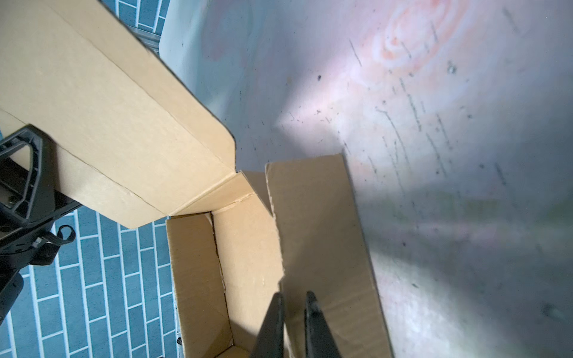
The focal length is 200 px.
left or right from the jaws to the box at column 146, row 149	left
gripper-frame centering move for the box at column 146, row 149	left: 105 millimetres, then up: 44 millimetres
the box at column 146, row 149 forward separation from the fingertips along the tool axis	83 millimetres
